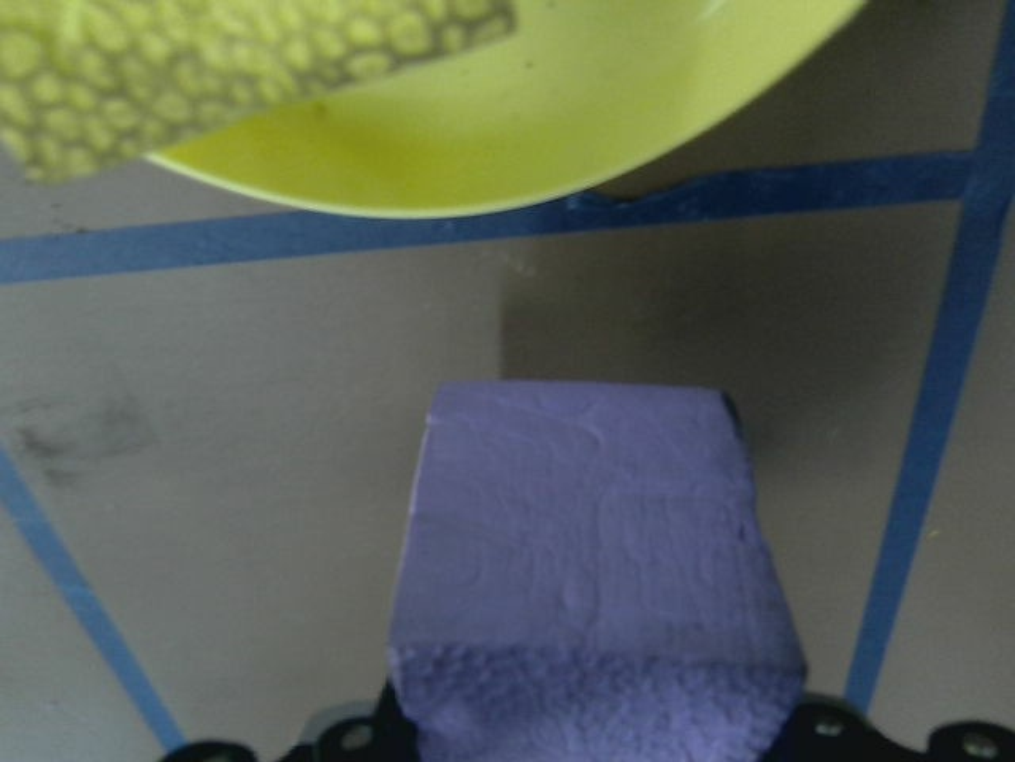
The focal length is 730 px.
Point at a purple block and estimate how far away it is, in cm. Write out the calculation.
Position in the image: (595, 556)
Endpoints: (400, 571), (774, 571)
Span in the image = 774 − 400 = 374 px
Real span ≈ 5.3 cm
Distance = focal length × real span ÷ span in the image = 730 × 5.3 ÷ 374 = 10.3 cm
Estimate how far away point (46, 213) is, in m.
0.150
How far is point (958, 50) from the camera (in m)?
0.131
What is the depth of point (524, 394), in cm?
13.4
